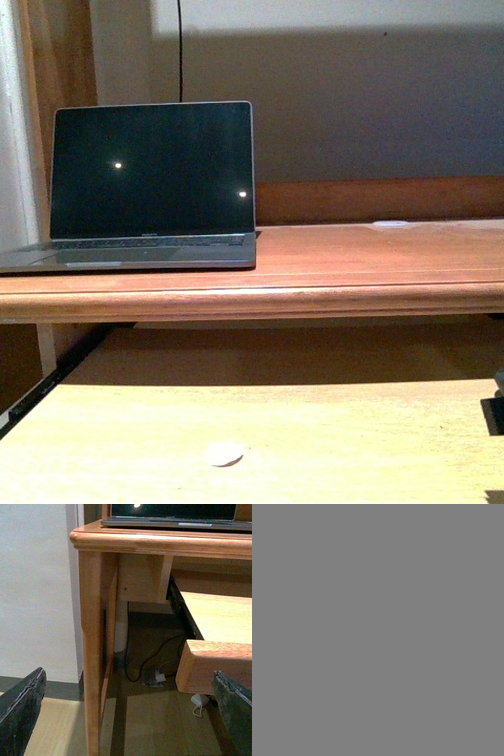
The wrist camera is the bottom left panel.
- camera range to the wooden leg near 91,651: 413 millimetres
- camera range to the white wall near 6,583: 676 millimetres
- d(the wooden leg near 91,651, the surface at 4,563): 469 millimetres
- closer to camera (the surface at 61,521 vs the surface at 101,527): the surface at 101,527
